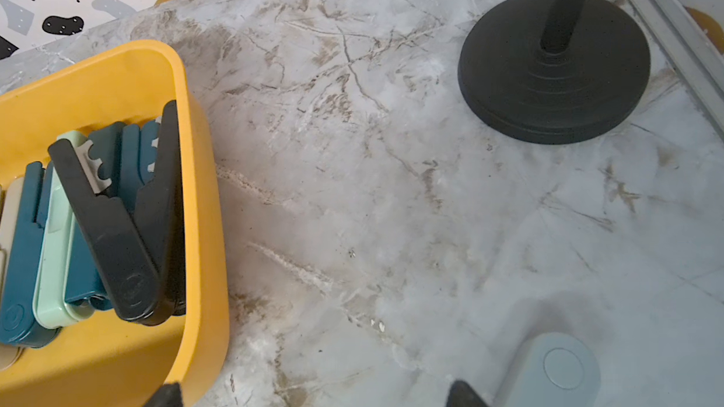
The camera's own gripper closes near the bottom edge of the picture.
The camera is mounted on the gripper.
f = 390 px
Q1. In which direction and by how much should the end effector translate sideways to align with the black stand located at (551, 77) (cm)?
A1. Right: 15.0 cm.

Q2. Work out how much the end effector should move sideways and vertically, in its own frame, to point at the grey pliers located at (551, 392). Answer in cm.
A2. Right: 10.8 cm; down: 7.4 cm.

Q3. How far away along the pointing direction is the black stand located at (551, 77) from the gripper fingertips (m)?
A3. 0.193 m.

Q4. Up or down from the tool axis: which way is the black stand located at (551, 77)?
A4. Up.

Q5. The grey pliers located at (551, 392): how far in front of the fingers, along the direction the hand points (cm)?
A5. 5.9 cm.

